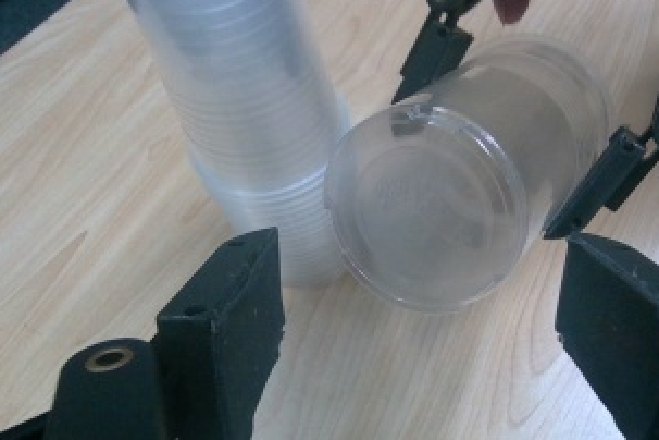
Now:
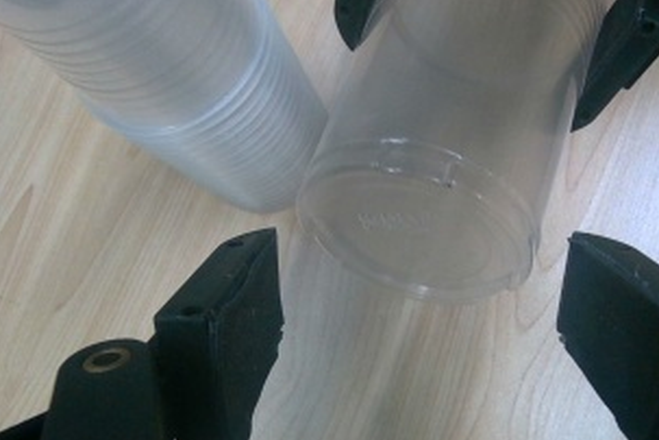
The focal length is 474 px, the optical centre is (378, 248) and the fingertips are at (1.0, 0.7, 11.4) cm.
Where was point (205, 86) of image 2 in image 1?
[285, 167]
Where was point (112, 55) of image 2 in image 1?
[230, 121]
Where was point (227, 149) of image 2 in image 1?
[282, 221]
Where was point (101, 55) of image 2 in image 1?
[222, 119]
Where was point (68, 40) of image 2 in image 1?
[203, 100]
